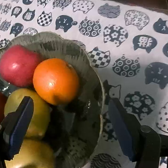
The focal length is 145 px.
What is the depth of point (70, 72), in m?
0.18
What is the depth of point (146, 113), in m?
0.15
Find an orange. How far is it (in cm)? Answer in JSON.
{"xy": [55, 81], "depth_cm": 17.4}
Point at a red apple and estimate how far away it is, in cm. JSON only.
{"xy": [18, 65], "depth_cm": 20.0}
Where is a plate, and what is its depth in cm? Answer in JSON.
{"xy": [94, 76], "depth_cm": 17.0}
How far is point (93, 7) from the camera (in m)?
0.25
